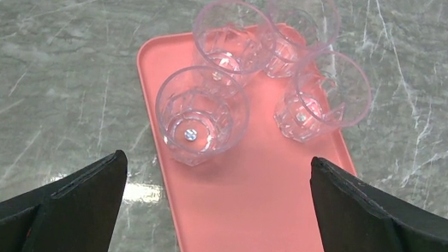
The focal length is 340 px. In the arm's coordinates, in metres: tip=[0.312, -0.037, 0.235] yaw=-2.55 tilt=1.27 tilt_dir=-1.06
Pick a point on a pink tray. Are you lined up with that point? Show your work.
Pink tray: at (242, 210)
Going straight down, the gripper lands at: (173, 214)
Error right in the picture ≈ 0.074 m
Error up in the picture ≈ 0.008 m
Picture right, in the arm's axes = (cos(yaw), sin(yaw)) = (cos(-2.55), sin(-2.55)) = (-0.830, -0.558)
Picture up, in the arm's axes = (-sin(yaw), cos(yaw)) = (0.558, -0.830)
Move = error right · picture right + error up · picture up = 0.074 · (-0.830, -0.558) + 0.008 · (0.558, -0.830) = (-0.057, -0.048) m
New position = tip + move = (0.312, -0.037) + (-0.057, -0.048) = (0.255, -0.085) m
Distance to move = √((-0.057)² + (-0.048)²) = 0.075 m
Lined up (within 0.02 m)? 0.075 ≥ 0.02, so no
